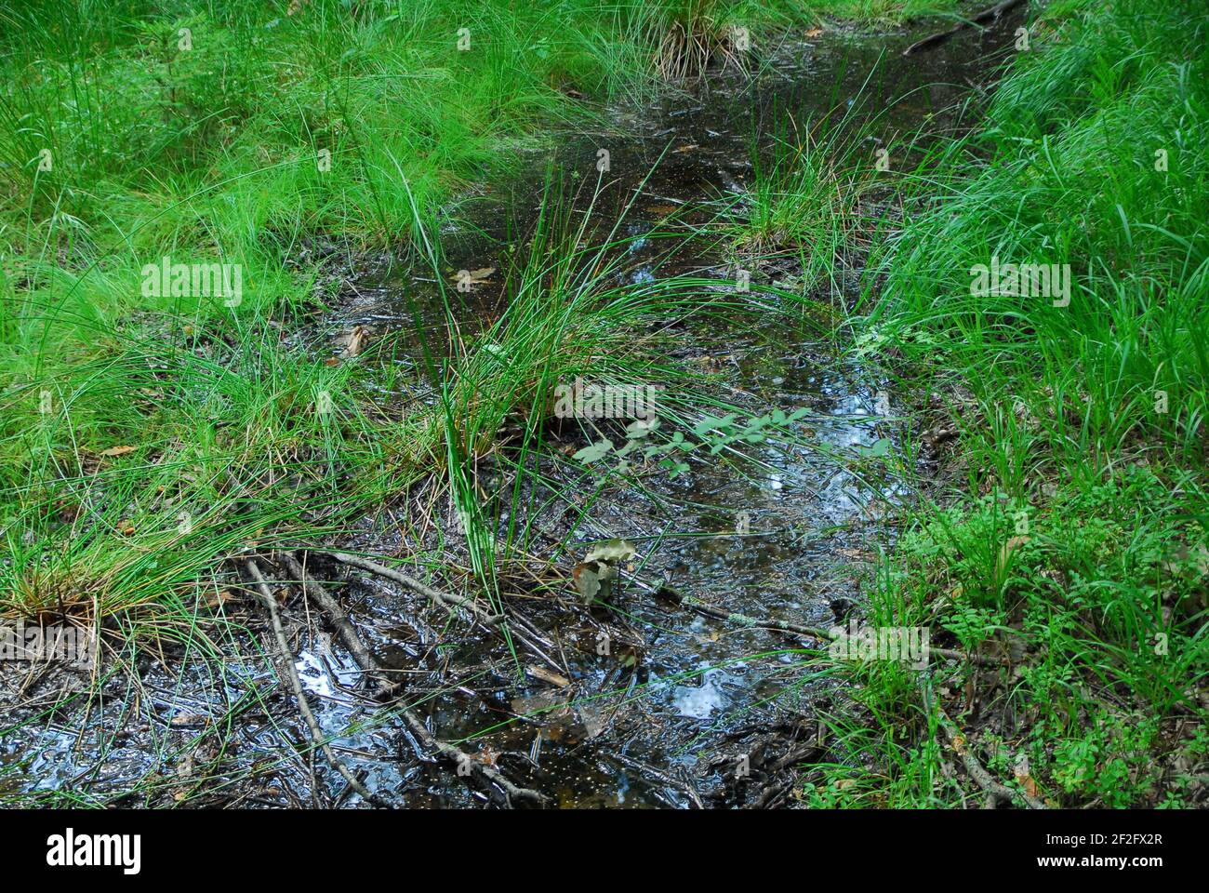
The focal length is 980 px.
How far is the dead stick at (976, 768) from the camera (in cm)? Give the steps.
Edge pixels: (936, 712), (1043, 809)
True size ~ 28.7 cm
Size in pixels = sqrt((1043 - 936)**2 + (809 - 712)**2) = 144 px
Distance from the camera = focal length * true size / size in pixels = 980 * 28.7 / 144 = 195.3 cm
